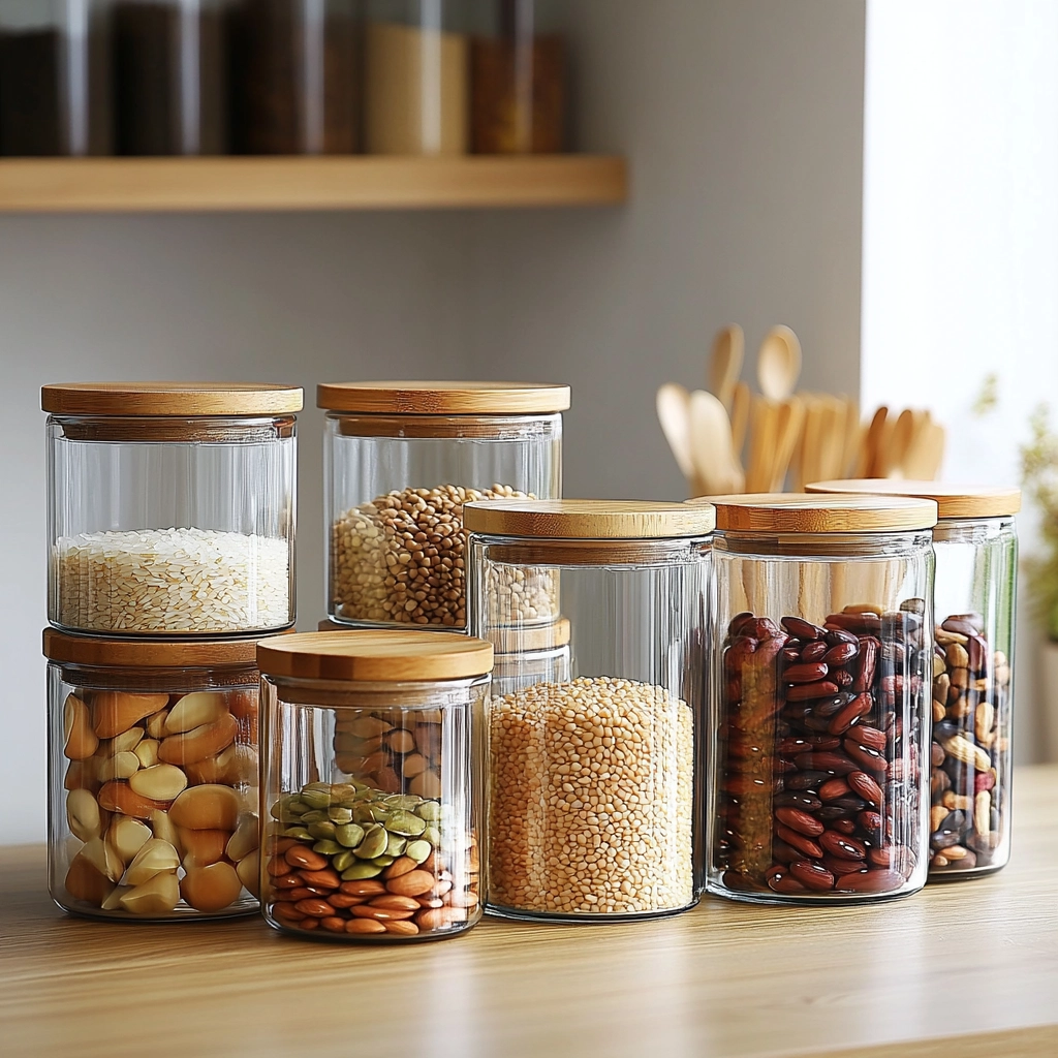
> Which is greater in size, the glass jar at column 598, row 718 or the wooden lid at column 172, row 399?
The glass jar
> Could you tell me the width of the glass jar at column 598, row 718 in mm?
~88 millimeters
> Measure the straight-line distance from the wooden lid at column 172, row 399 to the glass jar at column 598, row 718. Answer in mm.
~223 millimeters
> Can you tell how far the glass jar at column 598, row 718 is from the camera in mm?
~1025 millimeters
